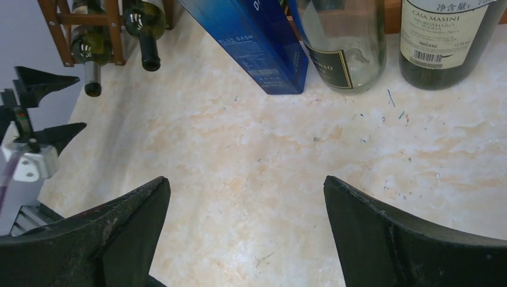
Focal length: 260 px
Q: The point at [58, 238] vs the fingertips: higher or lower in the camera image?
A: In the camera image, the point at [58, 238] appears lower than the fingertips.
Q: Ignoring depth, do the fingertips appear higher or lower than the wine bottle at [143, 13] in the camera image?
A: In the camera image, the fingertips appear lower than the wine bottle at [143, 13].
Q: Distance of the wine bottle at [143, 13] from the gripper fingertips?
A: The wine bottle at [143, 13] is 0.438 m away.
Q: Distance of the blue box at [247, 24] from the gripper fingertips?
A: The blue box at [247, 24] is 0.165 m away.
